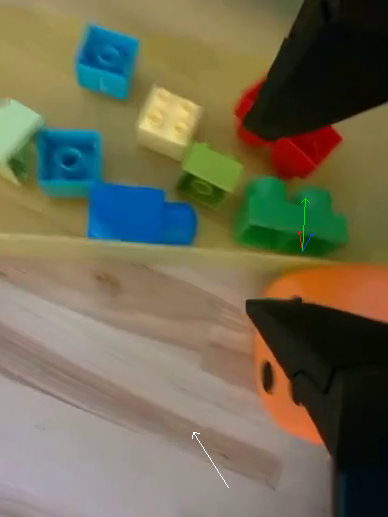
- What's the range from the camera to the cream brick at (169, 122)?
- 8.3 inches
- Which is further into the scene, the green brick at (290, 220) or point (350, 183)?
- point (350, 183)
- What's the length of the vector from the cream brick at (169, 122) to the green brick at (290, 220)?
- 3.7 inches
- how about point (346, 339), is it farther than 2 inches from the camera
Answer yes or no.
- yes
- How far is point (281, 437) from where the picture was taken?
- 8.2 inches
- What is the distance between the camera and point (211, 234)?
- 8.8 inches
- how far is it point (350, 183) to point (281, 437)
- 7.0 inches
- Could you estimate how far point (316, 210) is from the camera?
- 8.4 inches
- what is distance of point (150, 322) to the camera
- 8.1 inches
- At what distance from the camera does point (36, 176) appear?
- 8.1 inches
